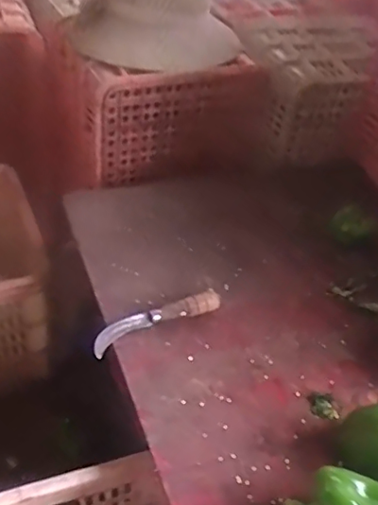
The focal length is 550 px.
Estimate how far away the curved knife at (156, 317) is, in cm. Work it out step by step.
Edges: (93, 347), (218, 294)
Actual size across the line of sight ≈ 18.8 cm
Size in the image = √((218 − 93)² + (347 − 294)²) = 136 px
Distance from the camera = focal length × actual size / size in the image = 550 × 18.8 / 136 = 76.0 cm
